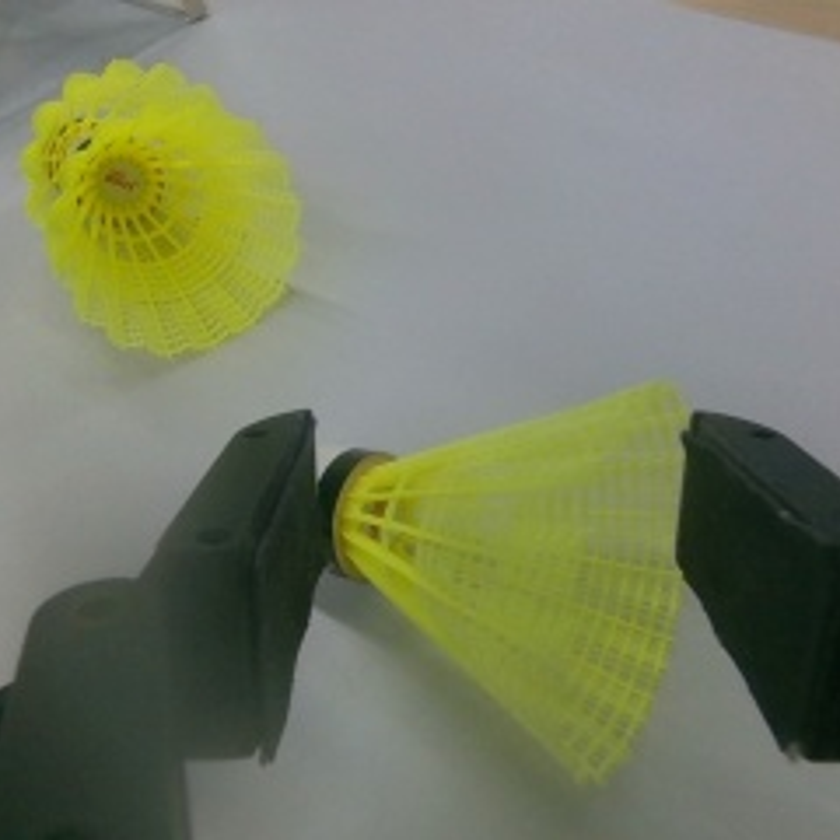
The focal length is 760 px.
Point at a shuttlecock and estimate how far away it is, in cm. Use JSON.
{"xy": [162, 204], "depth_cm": 23.3}
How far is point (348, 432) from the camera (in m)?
0.191
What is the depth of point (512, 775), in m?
0.137
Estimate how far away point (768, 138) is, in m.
0.261
